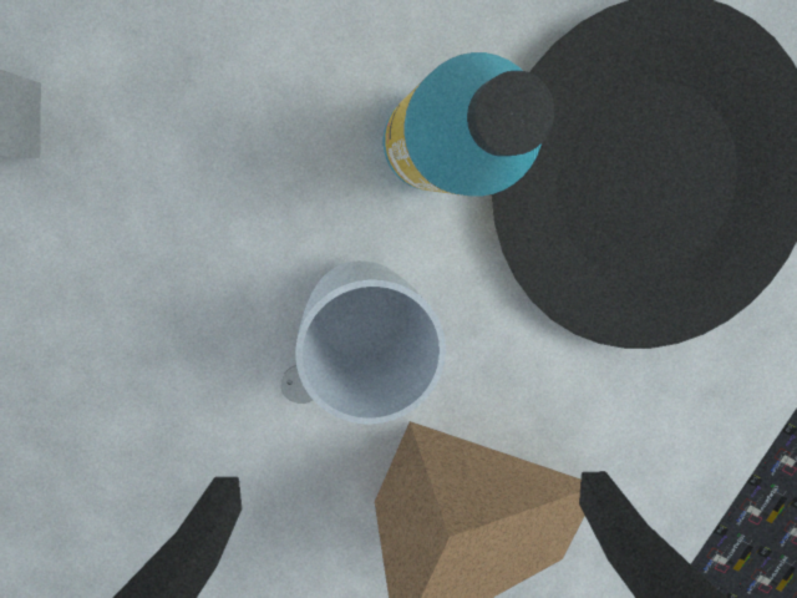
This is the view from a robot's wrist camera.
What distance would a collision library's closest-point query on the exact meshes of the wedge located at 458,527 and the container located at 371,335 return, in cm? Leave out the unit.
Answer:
5.1
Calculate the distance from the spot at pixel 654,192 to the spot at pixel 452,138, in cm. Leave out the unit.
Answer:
22.9
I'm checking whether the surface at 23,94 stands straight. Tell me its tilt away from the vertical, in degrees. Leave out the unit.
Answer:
0
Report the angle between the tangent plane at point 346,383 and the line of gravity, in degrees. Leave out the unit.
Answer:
2
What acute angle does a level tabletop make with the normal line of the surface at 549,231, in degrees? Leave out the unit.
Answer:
71
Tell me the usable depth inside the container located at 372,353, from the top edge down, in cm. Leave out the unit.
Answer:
9.6
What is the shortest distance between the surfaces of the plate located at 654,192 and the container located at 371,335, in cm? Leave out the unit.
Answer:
6.6
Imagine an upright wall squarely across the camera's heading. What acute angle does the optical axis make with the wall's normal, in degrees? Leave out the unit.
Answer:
76
